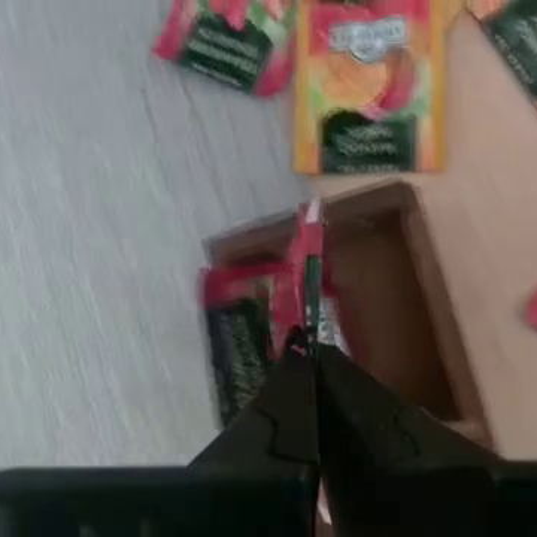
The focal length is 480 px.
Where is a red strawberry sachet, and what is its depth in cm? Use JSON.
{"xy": [224, 38], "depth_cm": 23.0}
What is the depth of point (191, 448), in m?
0.230
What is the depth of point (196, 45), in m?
0.233
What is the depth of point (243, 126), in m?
0.229
